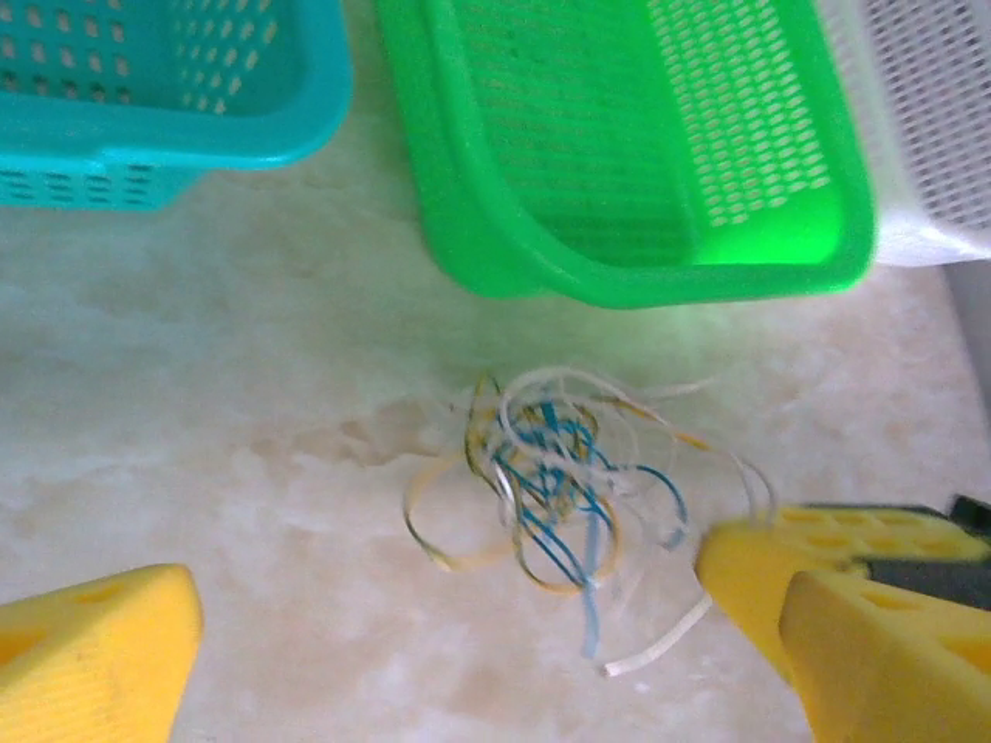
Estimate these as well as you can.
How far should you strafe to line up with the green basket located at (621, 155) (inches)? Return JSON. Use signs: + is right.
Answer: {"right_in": 3.2}
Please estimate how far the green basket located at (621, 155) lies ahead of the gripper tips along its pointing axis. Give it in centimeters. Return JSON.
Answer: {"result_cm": 32.8}
